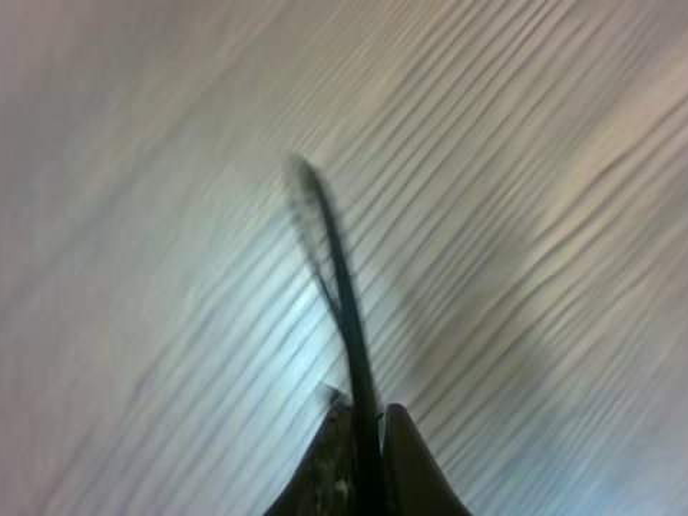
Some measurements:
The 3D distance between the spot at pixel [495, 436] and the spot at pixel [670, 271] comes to 14 centimeters.
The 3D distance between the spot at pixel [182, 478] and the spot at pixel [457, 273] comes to 19 centimeters.
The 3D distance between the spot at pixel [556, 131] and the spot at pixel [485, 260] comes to 9 centimeters.
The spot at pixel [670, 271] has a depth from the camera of 26 centimeters.
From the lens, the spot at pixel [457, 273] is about 27 centimeters away.
